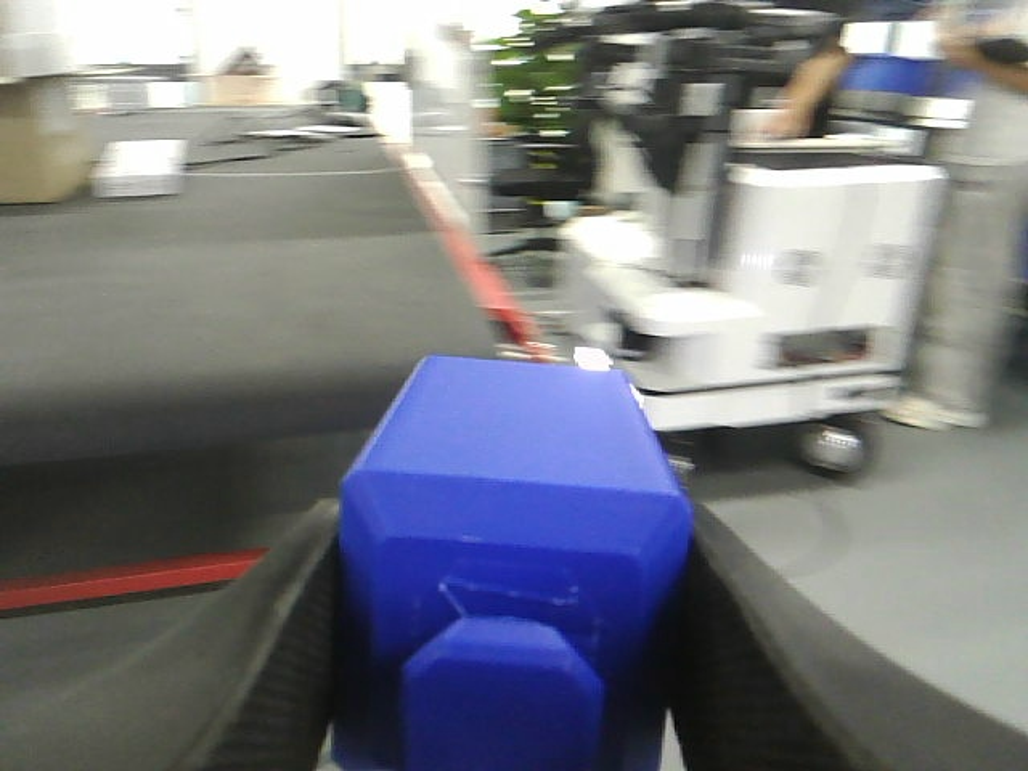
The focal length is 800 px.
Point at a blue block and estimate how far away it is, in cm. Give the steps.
Location: (506, 466)
Edges: (341, 561), (683, 571)
Apparent size = sqrt((683 - 341)^2 + (571 - 561)^2) = 342 px
Real size ≈ 4.2 cm
Depth = focal length * real size / apparent size = 800 * 4.2 / 342 = 9.8 cm
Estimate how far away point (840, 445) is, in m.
2.175
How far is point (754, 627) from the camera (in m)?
0.080
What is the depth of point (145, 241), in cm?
137.7
